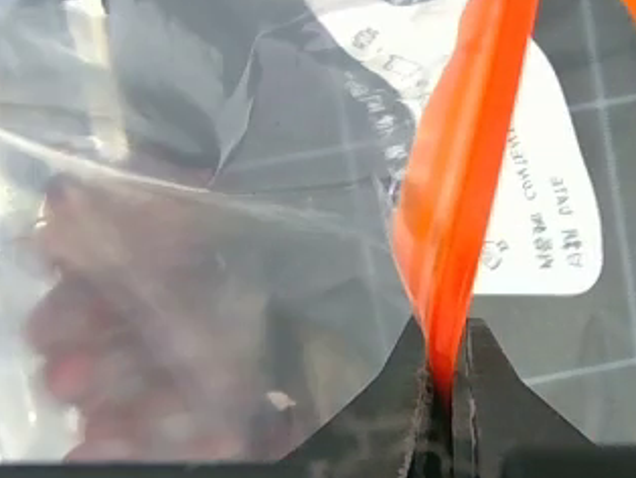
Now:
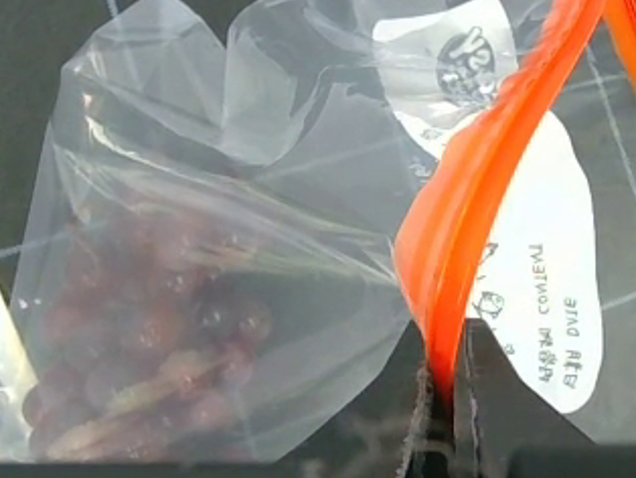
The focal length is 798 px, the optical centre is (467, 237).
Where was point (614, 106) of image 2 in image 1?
out of view
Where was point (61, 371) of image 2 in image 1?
[219, 310]
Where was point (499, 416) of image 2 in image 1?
on the gripper
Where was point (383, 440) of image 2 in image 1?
on the gripper
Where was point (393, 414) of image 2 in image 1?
on the gripper
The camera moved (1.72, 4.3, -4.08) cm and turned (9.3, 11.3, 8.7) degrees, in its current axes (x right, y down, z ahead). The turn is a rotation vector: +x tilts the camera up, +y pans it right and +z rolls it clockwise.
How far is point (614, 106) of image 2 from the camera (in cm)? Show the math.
Match in image 1: out of view, so can't triangulate
Depth by eye ~ 40.5 cm
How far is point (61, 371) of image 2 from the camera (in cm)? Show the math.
Match in image 1: (219, 310)
Lens distortion: small
Corrected for the turn = (219, 310) rotated by (-9.3, -11.3, -8.7) degrees = (47, 511)
Disparity in y = 511 - 371 = 140 px
Pixels from centre = 511 - 237 = 274 px
Depth = (focal length * move down - pixels from centre * move ahead) / disparity = (798 * 4.3 - 274 * (-4.08)) / 140 = (3431.4 - (-1117.92)) / 140 = 4549.32 / 140 = 32.5 cm
